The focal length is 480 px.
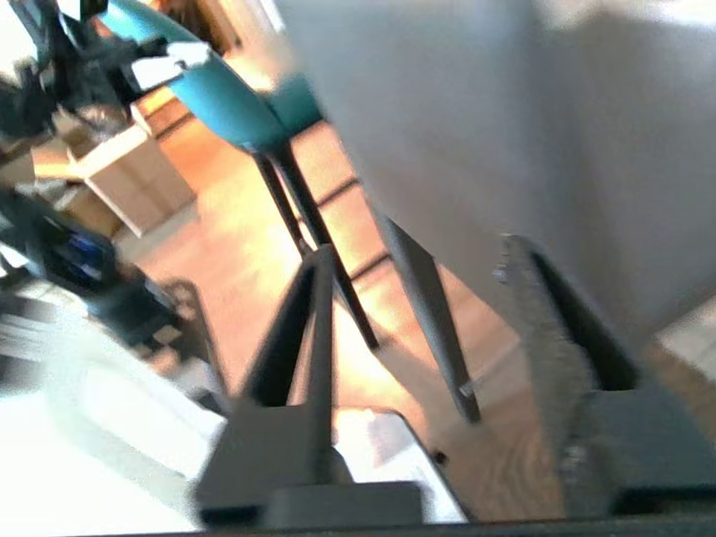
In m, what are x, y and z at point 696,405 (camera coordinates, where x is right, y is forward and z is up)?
(0.573, 0.773, -0.232)

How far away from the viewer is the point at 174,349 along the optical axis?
2.075 ft

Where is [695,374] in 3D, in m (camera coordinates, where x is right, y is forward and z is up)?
(0.599, 0.811, -0.187)

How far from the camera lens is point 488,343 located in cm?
105.3

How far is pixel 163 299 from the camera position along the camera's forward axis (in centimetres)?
65.4

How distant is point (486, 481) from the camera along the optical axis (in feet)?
2.758

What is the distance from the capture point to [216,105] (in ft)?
2.581

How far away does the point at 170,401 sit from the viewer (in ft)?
1.430

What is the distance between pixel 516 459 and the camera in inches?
33.20

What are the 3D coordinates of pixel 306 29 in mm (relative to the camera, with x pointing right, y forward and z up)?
(-40, 385, 189)

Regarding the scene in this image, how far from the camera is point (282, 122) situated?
81.5 centimetres

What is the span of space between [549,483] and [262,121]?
772mm

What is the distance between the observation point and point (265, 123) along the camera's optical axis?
2.635 feet

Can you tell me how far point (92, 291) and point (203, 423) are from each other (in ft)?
0.850
